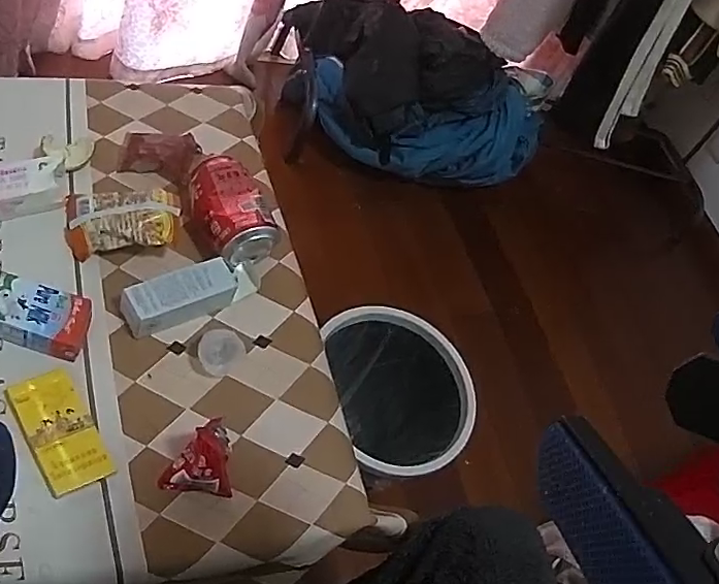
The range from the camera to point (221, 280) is 55.6 centimetres.
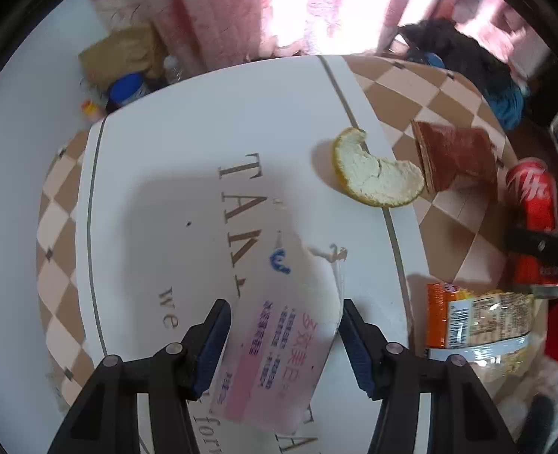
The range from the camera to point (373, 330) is 8.7 centimetres.
